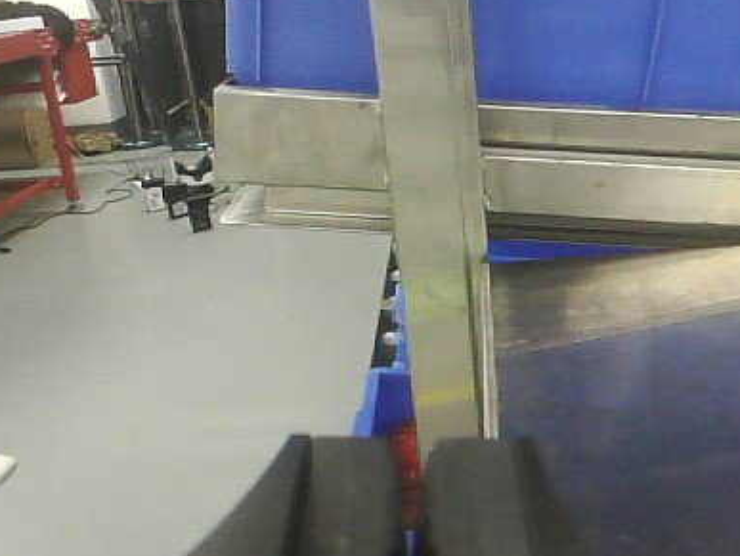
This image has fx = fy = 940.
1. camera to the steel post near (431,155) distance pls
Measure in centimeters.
Measured from the camera, the steel post near (431,155) is 62.4 centimetres away.
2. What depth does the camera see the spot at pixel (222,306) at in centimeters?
In camera coordinates, the spot at pixel (222,306) has a depth of 256.2 centimetres.
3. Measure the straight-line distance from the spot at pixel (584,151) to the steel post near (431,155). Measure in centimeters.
The steel post near (431,155) lies at a distance from the spot at pixel (584,151) of about 11.4 centimetres.
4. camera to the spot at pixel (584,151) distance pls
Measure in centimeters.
In camera coordinates, the spot at pixel (584,151) has a depth of 65.9 centimetres.
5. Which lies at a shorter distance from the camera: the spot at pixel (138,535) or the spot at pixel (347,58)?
In the depth comparison of the spot at pixel (138,535) and the spot at pixel (347,58), the closer one is the spot at pixel (347,58).
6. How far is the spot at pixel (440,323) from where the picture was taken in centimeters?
The distance from the camera to the spot at pixel (440,323) is 66.0 centimetres.
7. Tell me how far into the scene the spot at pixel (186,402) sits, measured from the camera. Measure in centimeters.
Along the camera's viewing axis, the spot at pixel (186,402) is 208.3 centimetres out.
